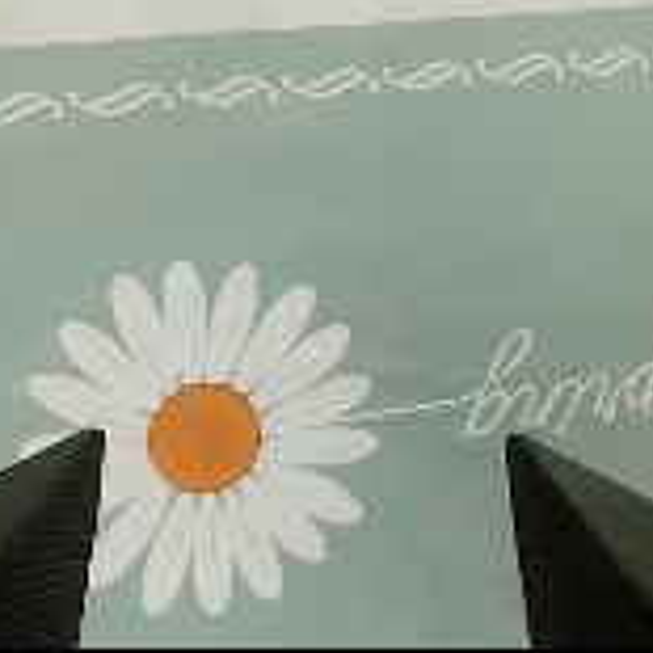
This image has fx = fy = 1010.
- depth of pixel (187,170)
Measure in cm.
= 32.7
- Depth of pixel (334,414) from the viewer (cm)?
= 35.2
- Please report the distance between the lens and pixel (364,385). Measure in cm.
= 35.4
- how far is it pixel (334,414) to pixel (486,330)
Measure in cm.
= 6.3
